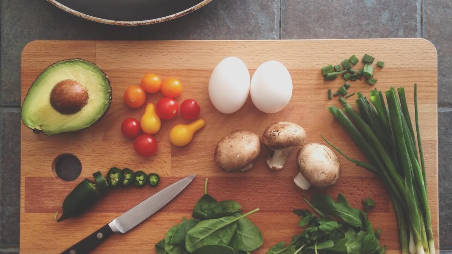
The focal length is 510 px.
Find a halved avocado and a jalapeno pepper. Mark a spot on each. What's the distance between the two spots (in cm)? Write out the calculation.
Halved avocado: pixel (67, 98), depth ≈ 49.2 cm
Jalapeno pepper: pixel (80, 199), depth ≈ 53.5 cm
Offset across the image ≈ 10.4 cm
Depth offset = 53.5 - 49.2 = 4.3 cm
Distance = sqrt(offset across the image^2 + depth offset^2) = sqrt(10.4^2 + 4.3^2) = 11.3 cm
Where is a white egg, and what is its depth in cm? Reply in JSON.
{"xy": [229, 85], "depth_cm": 51.3}
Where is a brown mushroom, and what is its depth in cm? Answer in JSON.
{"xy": [282, 142], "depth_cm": 51.4}
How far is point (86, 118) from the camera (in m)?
0.512
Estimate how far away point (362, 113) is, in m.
0.545
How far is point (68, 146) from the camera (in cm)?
55.4
